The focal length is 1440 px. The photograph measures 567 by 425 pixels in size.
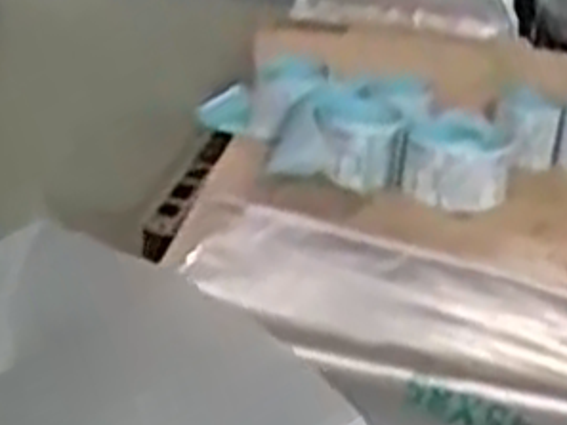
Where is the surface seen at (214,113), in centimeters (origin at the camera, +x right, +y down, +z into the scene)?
(-6.5, -9.3, 135.6)

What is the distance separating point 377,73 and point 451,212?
8.22 inches

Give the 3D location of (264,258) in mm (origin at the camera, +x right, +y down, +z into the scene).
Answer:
(-14, 34, 1073)

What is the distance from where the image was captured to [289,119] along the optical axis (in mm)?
1294

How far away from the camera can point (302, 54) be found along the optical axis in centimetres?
131.8

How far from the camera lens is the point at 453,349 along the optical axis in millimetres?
1041

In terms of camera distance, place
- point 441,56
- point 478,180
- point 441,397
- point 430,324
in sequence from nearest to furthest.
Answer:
1. point 441,397
2. point 430,324
3. point 478,180
4. point 441,56

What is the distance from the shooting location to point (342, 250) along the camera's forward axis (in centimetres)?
107.9

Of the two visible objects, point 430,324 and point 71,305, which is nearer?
point 71,305

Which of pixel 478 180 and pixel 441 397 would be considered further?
pixel 478 180

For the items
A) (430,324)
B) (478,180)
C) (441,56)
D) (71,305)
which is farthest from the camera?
(441,56)

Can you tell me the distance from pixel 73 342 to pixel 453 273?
1.825ft

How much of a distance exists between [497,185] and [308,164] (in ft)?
0.53

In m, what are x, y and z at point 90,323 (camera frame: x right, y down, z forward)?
(-0.077, 0.044, 0.571)

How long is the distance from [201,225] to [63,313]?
59.0cm

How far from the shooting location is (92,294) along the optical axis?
1.844 feet

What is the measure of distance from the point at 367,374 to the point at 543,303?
0.20 meters

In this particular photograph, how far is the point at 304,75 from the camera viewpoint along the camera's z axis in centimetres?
131.8

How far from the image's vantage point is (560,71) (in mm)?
1527

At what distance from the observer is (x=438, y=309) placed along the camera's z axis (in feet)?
3.48

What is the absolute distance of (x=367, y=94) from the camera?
4.282ft

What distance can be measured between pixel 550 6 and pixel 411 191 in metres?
1.81

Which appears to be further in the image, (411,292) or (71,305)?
(411,292)
